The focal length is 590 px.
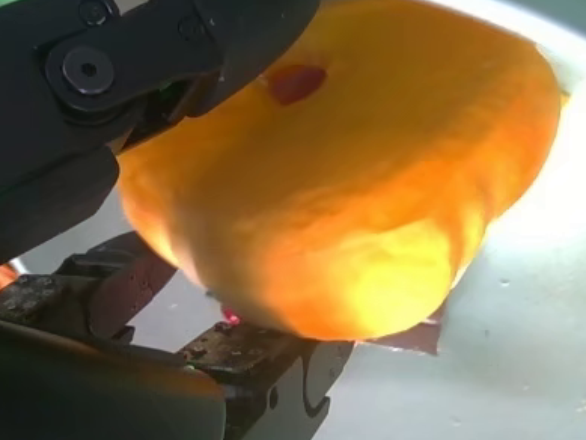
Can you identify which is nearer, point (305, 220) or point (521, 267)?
point (305, 220)

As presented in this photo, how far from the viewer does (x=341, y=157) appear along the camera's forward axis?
0.11 m

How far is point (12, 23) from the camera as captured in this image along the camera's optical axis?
70 millimetres

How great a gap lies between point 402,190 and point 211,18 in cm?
4.4

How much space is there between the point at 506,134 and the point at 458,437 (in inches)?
5.10

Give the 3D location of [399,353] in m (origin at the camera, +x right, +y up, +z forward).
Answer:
(0.041, -0.052, 0.232)

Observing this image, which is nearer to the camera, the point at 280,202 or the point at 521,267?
the point at 280,202

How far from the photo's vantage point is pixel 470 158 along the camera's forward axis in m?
0.11

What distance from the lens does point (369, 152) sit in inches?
4.28

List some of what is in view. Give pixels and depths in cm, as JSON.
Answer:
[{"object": "bread", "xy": [353, 189], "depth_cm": 10.5}]

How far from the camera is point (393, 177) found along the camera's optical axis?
4.14 inches

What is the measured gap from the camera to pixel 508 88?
4.67 inches

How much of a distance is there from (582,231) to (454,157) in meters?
0.10

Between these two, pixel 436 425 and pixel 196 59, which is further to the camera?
pixel 436 425

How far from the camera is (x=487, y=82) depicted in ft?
0.39

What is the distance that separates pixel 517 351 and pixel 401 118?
0.13 metres

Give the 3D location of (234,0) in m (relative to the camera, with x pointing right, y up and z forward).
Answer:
(-0.009, 0.033, 0.087)

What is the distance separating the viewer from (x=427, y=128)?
0.11 meters
